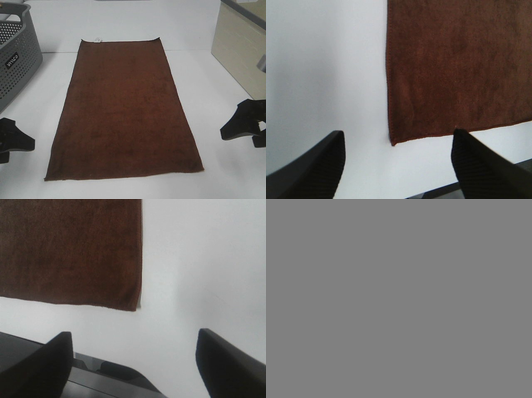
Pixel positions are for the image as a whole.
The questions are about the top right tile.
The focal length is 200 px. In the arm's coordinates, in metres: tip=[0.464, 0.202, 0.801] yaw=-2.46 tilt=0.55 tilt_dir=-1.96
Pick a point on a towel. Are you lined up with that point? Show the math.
Towel: at (457, 70)
Where the gripper would land: (357, 117)
Gap right in the picture ≈ 0.126 m
Gap up in the picture ≈ 0.044 m
Picture right, in the arm's axes = (cos(yaw), sin(yaw)) = (cos(-2.46), sin(-2.46)) = (-0.777, -0.630)
Picture up, in the arm's axes = (-sin(yaw), cos(yaw)) = (0.630, -0.777)
Move = gap right × picture right + gap up × picture up = 0.126 × (-0.777, -0.630) + 0.044 × (0.630, -0.777) = (-0.070, -0.114) m
New position = tip + move = (0.464, 0.202) + (-0.070, -0.114) = (0.394, 0.088) m
Distance to move = √((-0.070)² + (-0.114)²) = 0.134 m
Lined up (within 0.02 m)? 0.134 ≥ 0.02, so no
